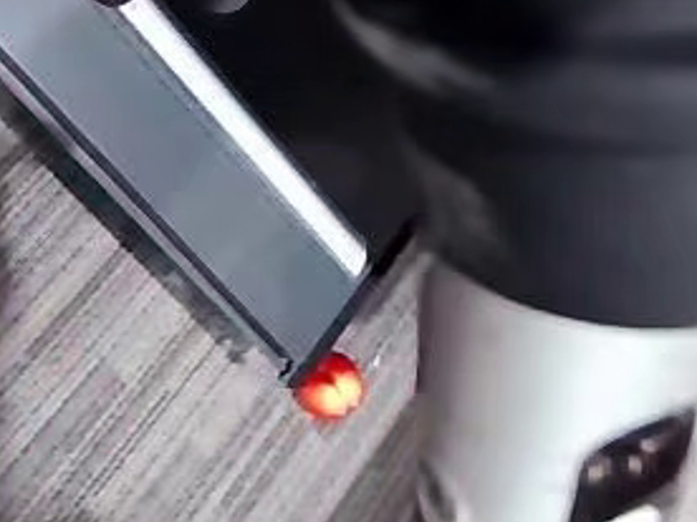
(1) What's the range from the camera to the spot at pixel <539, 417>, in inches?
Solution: Approx. 3.7 inches.
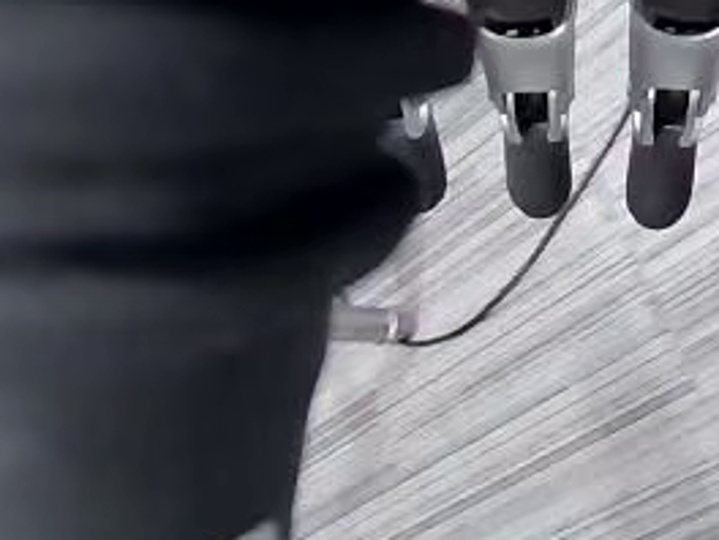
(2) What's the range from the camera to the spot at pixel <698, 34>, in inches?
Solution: Approx. 5.1 inches.
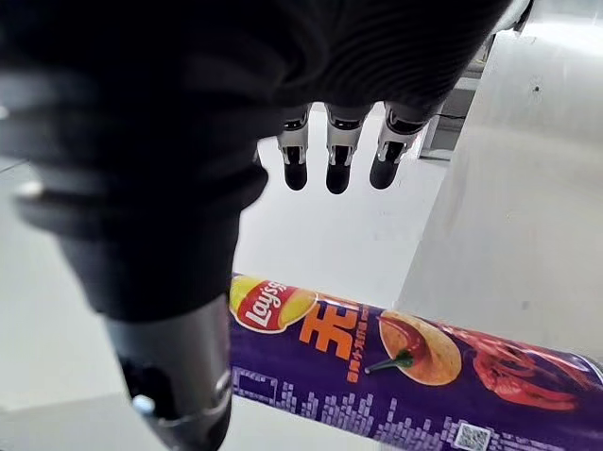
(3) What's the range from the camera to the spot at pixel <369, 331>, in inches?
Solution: Approx. 5.5 inches.
